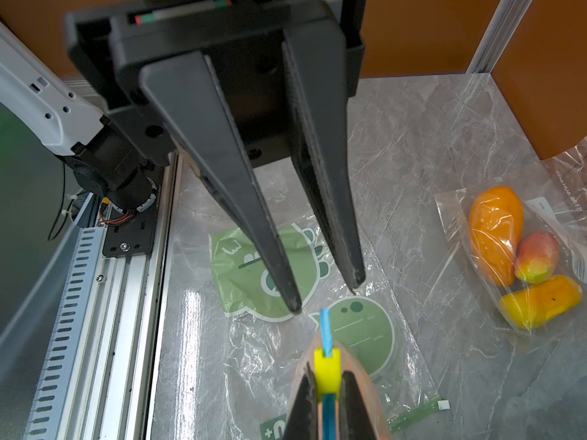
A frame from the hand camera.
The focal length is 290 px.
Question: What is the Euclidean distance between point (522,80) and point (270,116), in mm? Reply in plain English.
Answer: The direct distance between point (522,80) and point (270,116) works out to 726 mm.

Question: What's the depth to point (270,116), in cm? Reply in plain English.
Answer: The camera sees point (270,116) at a depth of 13.1 cm.

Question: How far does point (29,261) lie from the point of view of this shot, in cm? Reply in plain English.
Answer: The distance from the camera to point (29,261) is 49.5 cm.

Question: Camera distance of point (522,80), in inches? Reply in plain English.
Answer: Looking through the camera, point (522,80) is about 22.8 in away.

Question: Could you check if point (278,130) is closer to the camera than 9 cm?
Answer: Nope

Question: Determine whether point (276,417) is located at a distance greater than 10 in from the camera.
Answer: Yep

